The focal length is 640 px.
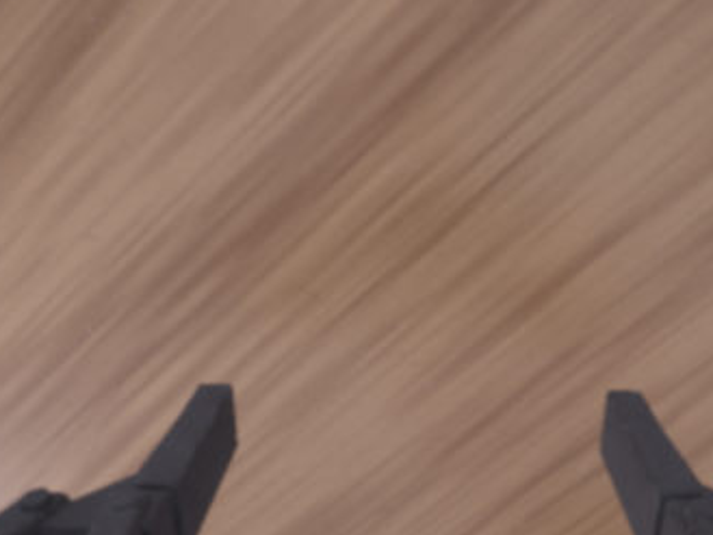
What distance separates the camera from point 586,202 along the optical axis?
161mm

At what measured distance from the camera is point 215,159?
169 millimetres

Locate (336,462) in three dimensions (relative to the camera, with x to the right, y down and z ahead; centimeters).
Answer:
(-0.5, 5.8, 19.5)

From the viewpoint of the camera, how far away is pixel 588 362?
0.17 meters

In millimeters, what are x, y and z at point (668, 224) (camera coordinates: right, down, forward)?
(81, -11, 160)

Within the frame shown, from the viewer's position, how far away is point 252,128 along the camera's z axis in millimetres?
165

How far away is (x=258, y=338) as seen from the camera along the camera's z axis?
0.18m

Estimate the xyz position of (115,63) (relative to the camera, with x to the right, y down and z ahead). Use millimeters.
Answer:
(-59, -51, 164)

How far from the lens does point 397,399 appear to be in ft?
0.61

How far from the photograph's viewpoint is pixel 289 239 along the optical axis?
0.570 feet

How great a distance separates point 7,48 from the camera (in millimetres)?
166

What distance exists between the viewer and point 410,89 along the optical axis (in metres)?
0.16

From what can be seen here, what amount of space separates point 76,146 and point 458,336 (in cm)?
11.2
